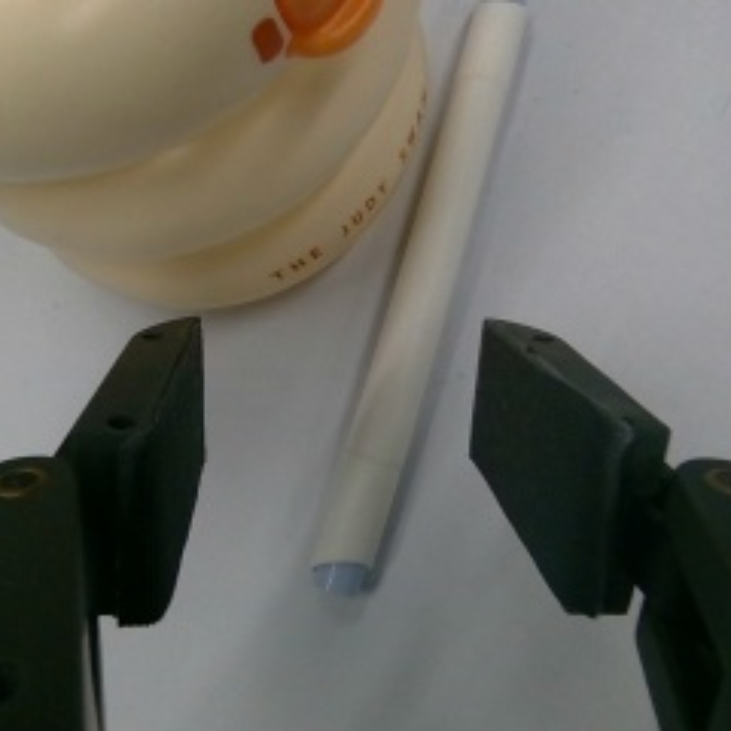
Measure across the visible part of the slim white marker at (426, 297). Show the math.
Real span: about 1.2 cm
Edges: (395, 288), (447, 304)
Span in pixels = sqrt((447 - 395)^2 + (304 - 288)^2) = 54 px
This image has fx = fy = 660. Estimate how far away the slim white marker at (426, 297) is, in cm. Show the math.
Depth = focal length * real span / span in pixels = 660 * 1.2 / 54 = 14.7 cm
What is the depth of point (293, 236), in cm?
13.2
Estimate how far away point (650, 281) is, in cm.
14.4
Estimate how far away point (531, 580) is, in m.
0.137
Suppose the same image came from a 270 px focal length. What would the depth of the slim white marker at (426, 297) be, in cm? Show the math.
Depth = focal length * real span / span in pixels = 270 * 1.2 / 54 = 6.0 cm
